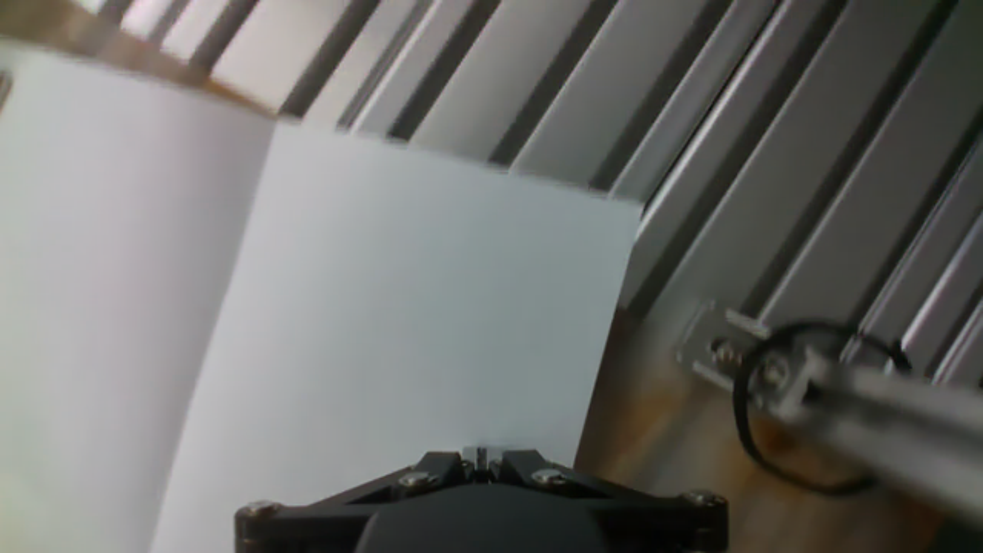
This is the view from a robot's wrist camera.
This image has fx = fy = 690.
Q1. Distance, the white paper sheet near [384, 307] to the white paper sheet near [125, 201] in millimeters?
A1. About 107 mm.

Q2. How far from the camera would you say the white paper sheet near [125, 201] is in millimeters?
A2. About 269 mm.

